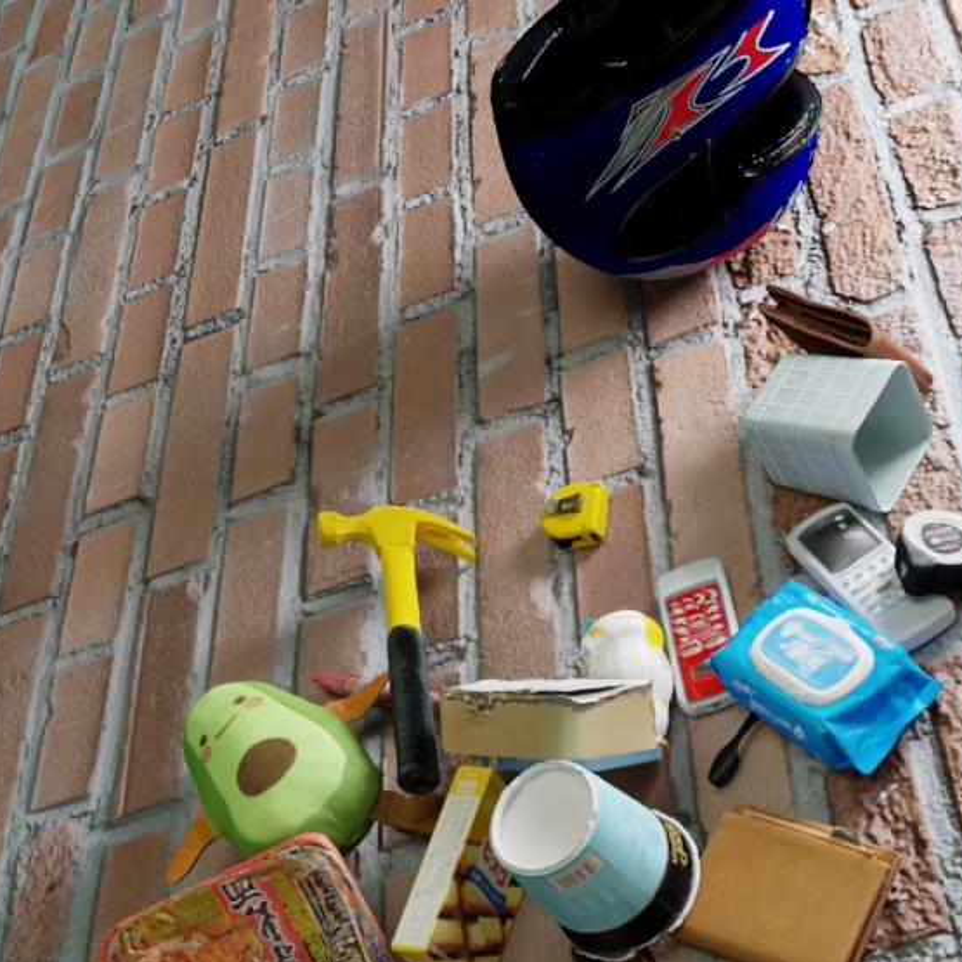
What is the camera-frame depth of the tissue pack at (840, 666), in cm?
111.0
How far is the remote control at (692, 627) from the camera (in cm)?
120.1
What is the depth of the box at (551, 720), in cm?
112.1
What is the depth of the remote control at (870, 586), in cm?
117.2
